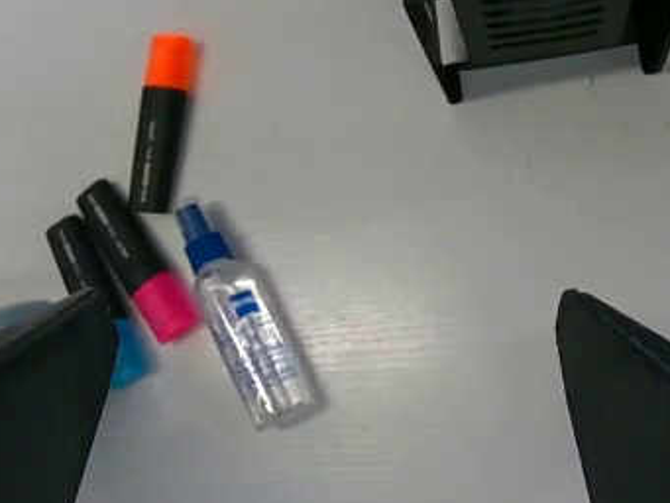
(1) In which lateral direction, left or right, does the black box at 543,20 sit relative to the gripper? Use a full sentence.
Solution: The black box at 543,20 lies to the gripper's right.
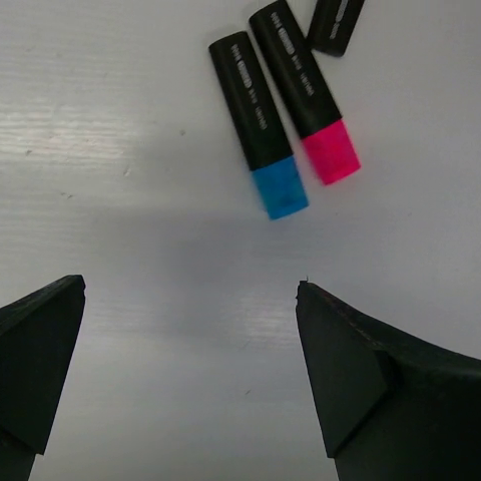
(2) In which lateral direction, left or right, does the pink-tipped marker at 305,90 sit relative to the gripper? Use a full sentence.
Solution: The pink-tipped marker at 305,90 lies to the gripper's right.
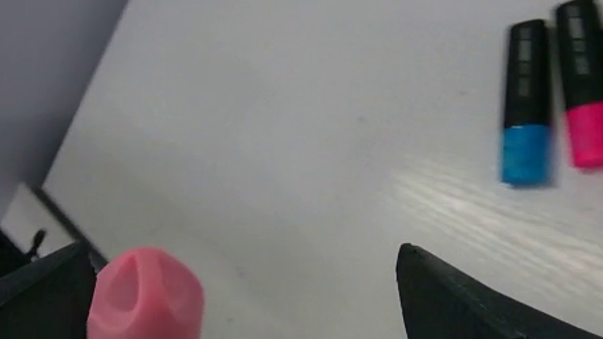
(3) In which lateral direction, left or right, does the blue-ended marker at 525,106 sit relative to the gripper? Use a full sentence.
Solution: The blue-ended marker at 525,106 lies to the gripper's right.
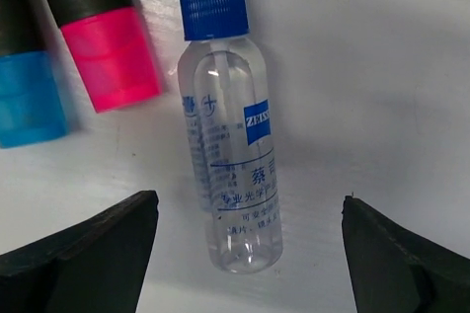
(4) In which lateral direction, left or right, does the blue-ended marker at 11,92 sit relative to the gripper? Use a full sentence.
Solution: The blue-ended marker at 11,92 lies to the gripper's left.
